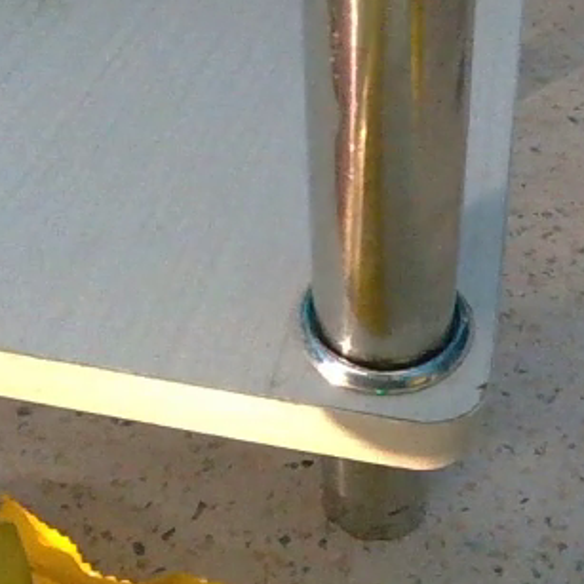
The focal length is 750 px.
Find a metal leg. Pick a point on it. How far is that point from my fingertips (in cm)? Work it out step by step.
Where the fingertips would meet: at (394, 558), depth: about 9.3 cm
Metal leg: at (373, 501), depth: about 16.1 cm
Ahead = object depth - fingertip depth = 16.1 - 9.3 = 6.8 cm
Right of the fingertips: about -0.3 cm
Down from the fingertips: about 1.3 cm
Total distance = sqrt(ahead^2 + right^2 + down^2) = sqrt(6.8^2 + (-0.3)^2 + 1.3^2) = 6.9 cm
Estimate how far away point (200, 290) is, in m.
0.136
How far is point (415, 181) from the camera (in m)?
0.104
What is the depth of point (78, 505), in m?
0.175
